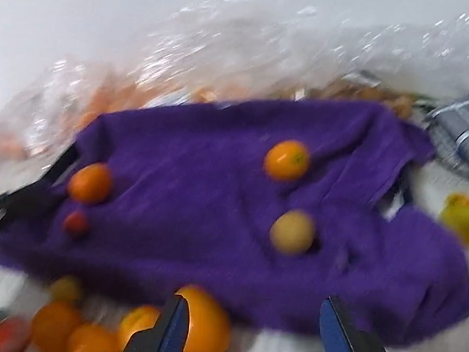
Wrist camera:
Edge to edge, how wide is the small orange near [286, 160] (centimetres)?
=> 3.6
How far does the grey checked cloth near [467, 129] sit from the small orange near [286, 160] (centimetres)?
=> 17.0
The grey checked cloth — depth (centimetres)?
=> 23.6
